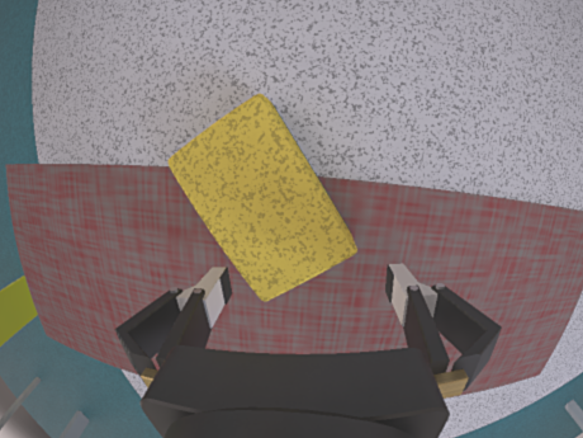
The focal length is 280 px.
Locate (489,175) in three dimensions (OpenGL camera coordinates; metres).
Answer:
(0.145, 0.031, -0.167)

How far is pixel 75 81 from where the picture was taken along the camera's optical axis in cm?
17.0

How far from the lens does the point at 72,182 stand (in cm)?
19.2

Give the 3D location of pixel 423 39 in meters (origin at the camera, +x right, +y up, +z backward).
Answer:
(0.086, 0.121, -0.145)

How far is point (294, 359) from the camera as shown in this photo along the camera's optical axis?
0.235 ft

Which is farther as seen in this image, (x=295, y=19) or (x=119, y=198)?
(x=119, y=198)

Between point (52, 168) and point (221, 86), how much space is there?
183 mm

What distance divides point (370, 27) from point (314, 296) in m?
0.194

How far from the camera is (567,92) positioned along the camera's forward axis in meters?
0.136

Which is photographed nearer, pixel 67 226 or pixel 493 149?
pixel 493 149

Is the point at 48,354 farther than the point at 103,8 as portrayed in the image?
Yes

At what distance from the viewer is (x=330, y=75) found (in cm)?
15.9

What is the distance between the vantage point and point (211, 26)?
0.506 feet

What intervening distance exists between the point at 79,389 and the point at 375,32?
252.9cm

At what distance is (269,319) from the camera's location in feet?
0.688

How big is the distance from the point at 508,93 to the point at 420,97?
0.079m

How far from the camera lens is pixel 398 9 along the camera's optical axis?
141 millimetres
